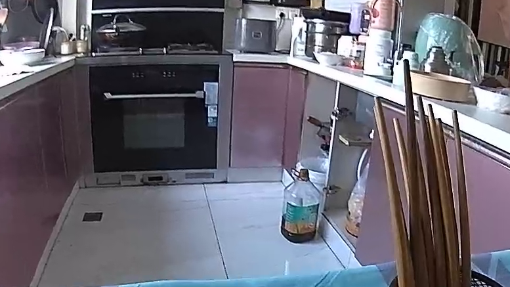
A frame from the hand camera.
| the oven at pixel 158,111 width estimate (m) | 0.81 |
| the plastic bottle at pixel 300,212 vs the oven at pixel 158,111 nearer camera | plastic bottle |
| real distance the oven at pixel 158,111 to the plastic bottle at pixel 300,212 (m) | 1.01 |
